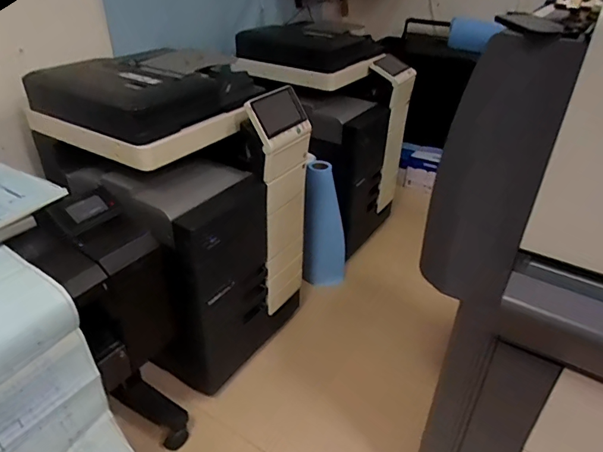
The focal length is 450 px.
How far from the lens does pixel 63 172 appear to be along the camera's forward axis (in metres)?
1.606

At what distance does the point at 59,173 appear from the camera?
162.6cm

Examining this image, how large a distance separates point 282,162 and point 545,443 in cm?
116.9

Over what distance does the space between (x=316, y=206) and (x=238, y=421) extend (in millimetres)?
1120

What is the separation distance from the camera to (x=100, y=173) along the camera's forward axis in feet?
5.022

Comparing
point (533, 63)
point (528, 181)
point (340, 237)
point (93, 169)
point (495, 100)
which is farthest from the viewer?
point (340, 237)

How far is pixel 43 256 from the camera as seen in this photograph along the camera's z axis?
109.0 cm

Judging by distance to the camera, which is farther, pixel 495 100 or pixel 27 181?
pixel 27 181

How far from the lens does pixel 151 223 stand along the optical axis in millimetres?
1352

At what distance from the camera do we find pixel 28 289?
0.993 m

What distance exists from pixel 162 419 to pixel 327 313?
3.356 feet

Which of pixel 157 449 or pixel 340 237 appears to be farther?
pixel 340 237

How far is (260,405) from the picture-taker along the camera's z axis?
182.1cm

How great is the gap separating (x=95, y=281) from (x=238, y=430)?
937 millimetres

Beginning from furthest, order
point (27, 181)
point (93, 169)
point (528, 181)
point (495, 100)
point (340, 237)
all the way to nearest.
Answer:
point (340, 237), point (93, 169), point (27, 181), point (528, 181), point (495, 100)

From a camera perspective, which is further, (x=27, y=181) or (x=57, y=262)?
(x=27, y=181)

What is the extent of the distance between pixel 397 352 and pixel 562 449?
1.230 metres

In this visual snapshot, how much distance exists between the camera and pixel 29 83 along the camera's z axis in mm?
1506

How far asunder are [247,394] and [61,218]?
43.49 inches

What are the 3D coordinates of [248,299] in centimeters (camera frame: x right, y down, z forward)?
(-21.8, 30.1, 183.2)

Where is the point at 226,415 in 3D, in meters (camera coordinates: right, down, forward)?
(-0.295, 0.744, 1.755)

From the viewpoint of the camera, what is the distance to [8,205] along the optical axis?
1111 mm

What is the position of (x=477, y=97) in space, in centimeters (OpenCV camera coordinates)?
(35.6, -25.9, 90.2)
